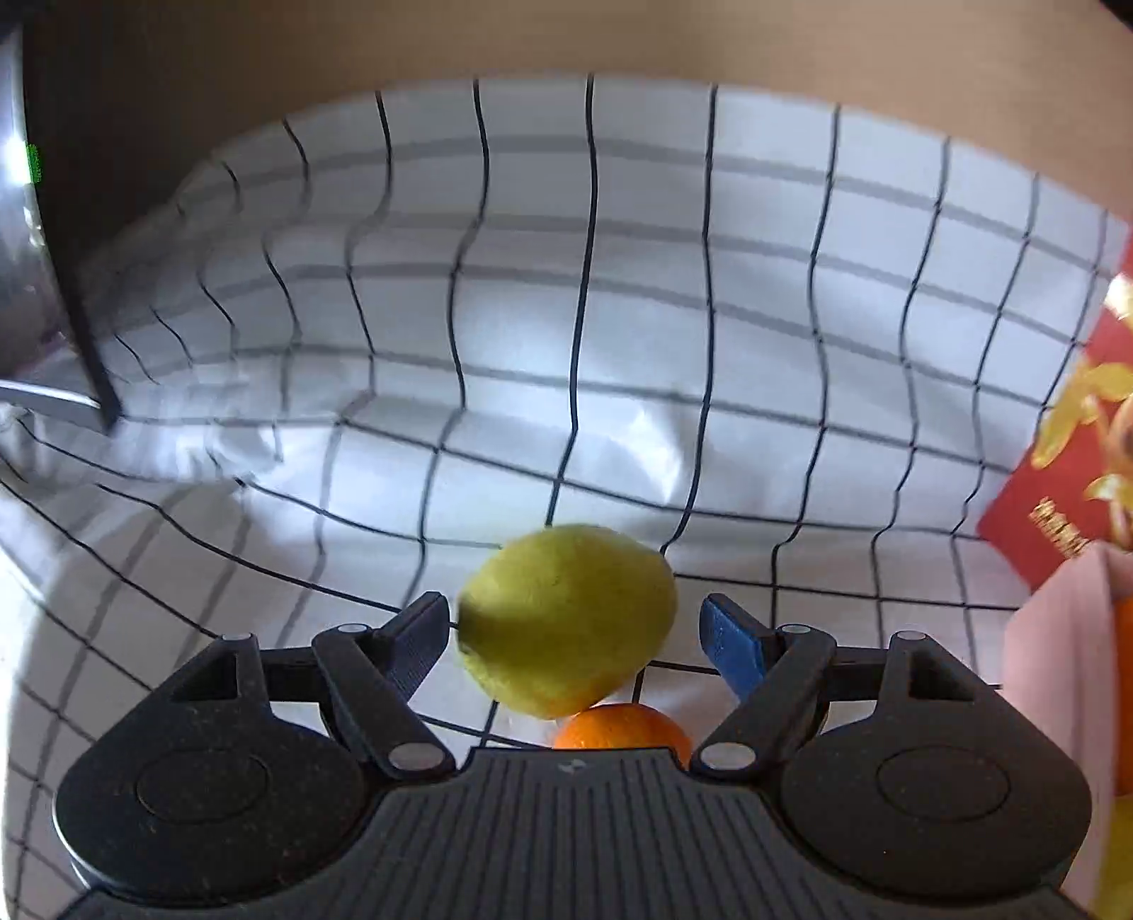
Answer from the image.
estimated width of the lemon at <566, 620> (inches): 2.6
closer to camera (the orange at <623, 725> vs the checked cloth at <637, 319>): orange
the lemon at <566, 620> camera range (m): 0.138
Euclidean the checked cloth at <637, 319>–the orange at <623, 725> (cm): 13.3
